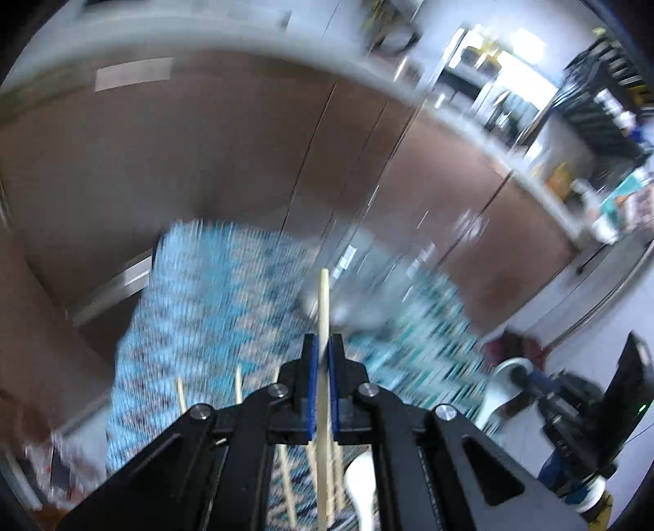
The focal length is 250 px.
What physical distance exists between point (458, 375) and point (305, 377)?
0.410 meters

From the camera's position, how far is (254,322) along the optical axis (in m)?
0.325

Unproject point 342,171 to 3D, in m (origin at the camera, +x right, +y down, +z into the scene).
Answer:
(0.056, -0.316, 0.718)

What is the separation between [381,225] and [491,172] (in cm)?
57.5

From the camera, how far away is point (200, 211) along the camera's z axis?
0.386m

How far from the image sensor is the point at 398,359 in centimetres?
36.5

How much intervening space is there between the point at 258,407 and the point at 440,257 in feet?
3.696

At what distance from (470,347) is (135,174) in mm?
635

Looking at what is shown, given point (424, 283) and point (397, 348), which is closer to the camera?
point (397, 348)

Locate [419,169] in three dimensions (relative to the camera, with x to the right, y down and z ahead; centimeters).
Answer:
(39.5, -43.3, 91.5)

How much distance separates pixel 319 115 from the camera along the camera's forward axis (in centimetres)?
43.9

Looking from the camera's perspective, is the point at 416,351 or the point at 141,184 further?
the point at 416,351

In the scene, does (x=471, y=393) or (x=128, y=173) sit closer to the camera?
(x=128, y=173)

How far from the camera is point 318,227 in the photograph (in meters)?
0.908

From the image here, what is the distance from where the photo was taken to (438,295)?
497mm

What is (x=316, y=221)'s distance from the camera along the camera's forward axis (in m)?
0.843

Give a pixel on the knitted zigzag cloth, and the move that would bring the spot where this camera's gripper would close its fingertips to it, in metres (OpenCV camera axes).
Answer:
(213, 294), offset (-0.155, -0.007, 0.197)

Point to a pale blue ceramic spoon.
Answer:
[501, 384]

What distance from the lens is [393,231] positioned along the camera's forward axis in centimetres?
113.3

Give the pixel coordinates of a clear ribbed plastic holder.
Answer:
(368,282)
